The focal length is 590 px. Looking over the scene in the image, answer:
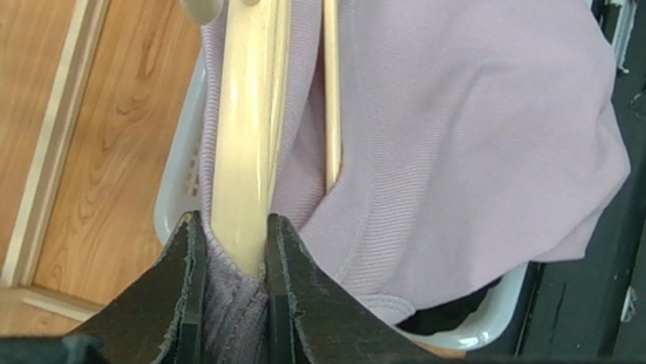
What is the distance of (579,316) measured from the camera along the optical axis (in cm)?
49.5

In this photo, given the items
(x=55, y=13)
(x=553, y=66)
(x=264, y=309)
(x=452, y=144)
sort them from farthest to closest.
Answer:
(x=55, y=13) > (x=553, y=66) > (x=452, y=144) > (x=264, y=309)

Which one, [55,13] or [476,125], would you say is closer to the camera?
[476,125]

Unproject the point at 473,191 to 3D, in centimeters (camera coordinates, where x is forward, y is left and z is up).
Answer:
(30.3, -7.2, -0.4)

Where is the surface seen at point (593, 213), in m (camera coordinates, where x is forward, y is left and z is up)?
(0.346, -0.146, -0.017)

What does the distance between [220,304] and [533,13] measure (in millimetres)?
266

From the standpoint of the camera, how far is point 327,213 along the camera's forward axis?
18.4cm

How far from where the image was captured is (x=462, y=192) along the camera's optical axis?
0.974ft

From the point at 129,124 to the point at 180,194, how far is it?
0.523 ft

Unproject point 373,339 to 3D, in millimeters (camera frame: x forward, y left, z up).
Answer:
(78, -6, -20)

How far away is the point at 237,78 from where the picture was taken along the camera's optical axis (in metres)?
0.119

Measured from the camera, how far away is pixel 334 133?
0.191 meters

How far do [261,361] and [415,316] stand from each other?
28.1 cm

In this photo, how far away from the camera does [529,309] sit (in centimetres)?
50.6

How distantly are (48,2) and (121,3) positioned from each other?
90mm

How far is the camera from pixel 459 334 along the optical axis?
15.78 inches

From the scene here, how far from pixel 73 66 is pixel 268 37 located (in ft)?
1.682

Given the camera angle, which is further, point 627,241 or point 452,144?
point 627,241

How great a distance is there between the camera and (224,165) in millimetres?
119

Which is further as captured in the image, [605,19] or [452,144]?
[605,19]

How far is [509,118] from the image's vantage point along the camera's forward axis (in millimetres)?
313

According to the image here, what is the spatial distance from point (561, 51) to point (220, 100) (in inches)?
10.05

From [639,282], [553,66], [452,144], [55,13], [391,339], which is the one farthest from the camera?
[55,13]
